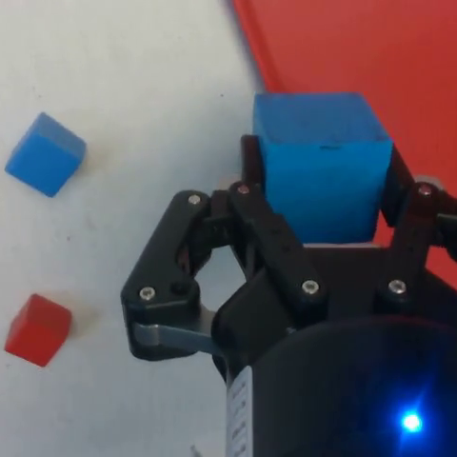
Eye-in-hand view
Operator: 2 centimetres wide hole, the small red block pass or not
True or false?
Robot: false
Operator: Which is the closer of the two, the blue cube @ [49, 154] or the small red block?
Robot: the blue cube
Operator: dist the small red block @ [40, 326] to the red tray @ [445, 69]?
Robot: 28.8 centimetres
